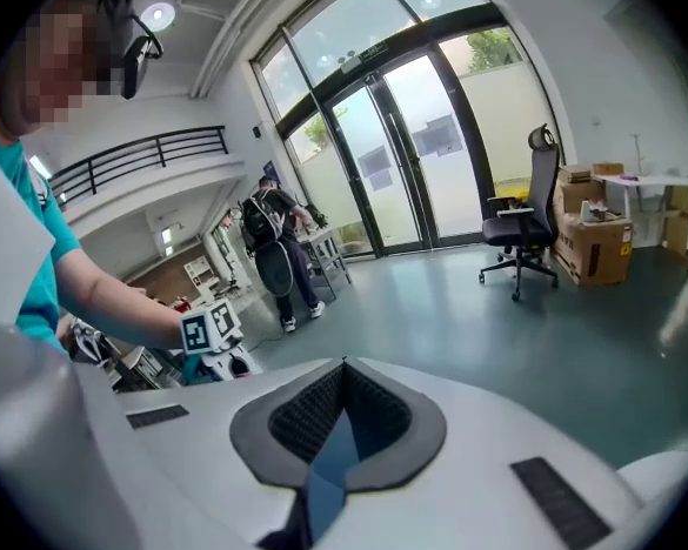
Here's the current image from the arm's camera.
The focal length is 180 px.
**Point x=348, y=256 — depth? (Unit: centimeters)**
318.5 cm.

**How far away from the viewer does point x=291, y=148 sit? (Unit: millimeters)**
2616 mm.

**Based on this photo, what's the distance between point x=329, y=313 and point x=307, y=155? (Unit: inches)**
99.5 in.

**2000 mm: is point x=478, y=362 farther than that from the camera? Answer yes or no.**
No.

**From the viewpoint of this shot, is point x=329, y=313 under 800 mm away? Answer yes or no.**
No.

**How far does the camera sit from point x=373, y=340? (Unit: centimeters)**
132.8 cm.

